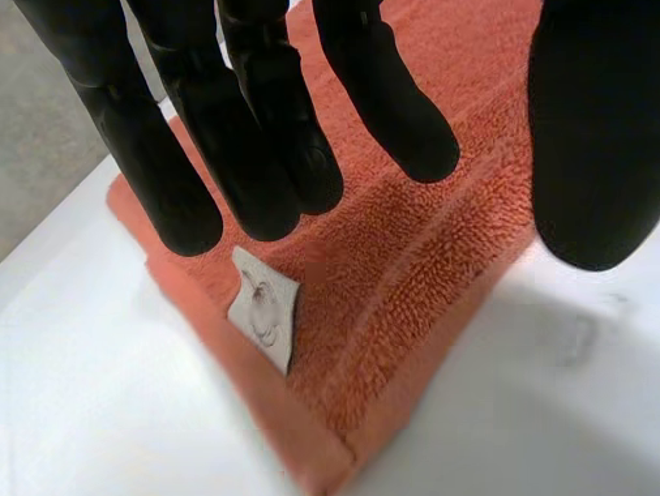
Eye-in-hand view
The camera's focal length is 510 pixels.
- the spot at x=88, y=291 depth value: 13 inches
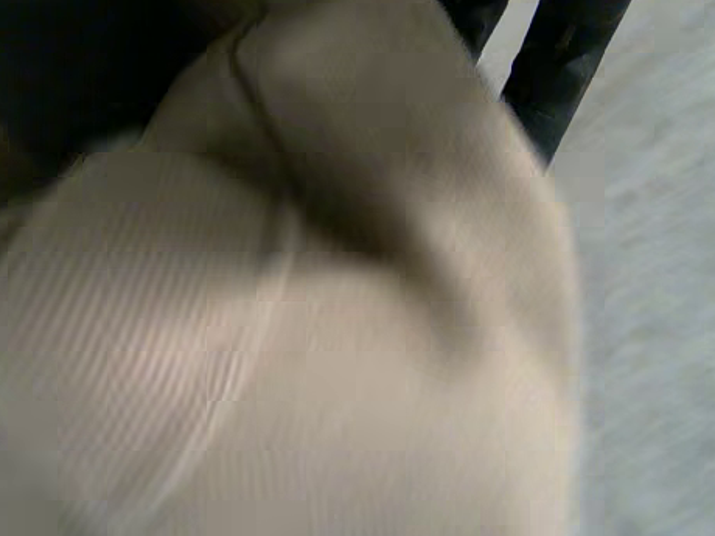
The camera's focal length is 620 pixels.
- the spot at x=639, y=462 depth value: 22 inches
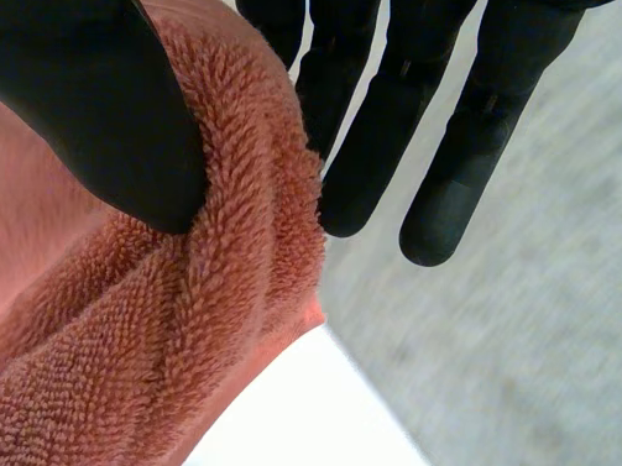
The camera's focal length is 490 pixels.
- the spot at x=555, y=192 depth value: 24 inches
